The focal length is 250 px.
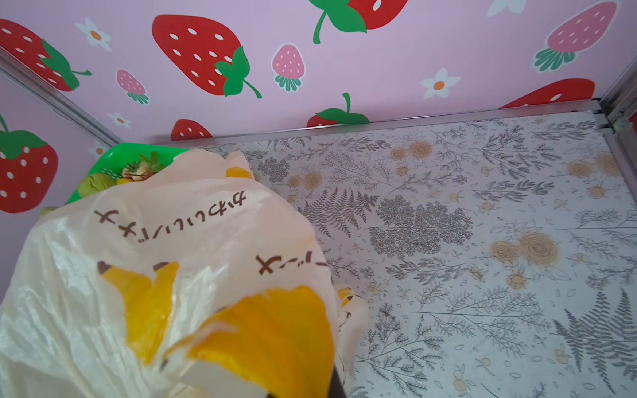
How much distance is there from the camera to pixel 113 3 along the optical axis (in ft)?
1.339

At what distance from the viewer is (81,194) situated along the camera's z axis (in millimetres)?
533

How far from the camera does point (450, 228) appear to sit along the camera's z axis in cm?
39.9

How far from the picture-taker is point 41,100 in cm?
59.2

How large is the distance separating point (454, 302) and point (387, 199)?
0.576 ft

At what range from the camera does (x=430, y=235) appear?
403mm

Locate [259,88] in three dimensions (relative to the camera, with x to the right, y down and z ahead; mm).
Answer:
(-131, -228, 523)

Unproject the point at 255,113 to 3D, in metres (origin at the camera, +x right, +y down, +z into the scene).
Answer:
(-0.155, -0.196, 0.587)

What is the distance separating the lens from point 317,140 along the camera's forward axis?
555mm

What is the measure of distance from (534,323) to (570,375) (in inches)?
2.02

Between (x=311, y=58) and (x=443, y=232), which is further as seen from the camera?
(x=311, y=58)

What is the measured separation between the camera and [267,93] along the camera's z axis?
1.744 ft

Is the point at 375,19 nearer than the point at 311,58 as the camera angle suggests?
Yes

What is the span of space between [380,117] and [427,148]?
0.419 feet

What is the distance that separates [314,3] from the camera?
374 mm

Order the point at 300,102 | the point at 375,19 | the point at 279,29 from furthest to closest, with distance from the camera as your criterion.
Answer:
the point at 300,102 > the point at 279,29 > the point at 375,19

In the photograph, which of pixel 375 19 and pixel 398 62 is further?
pixel 398 62

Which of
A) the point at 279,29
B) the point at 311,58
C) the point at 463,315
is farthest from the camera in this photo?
the point at 311,58

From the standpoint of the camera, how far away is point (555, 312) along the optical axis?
324mm

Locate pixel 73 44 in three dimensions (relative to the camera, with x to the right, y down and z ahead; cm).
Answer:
(-52.5, -31.0, 48.6)

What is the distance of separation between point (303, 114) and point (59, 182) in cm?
69.3

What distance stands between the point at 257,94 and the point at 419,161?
14.45 inches

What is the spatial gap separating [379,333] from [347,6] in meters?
0.460
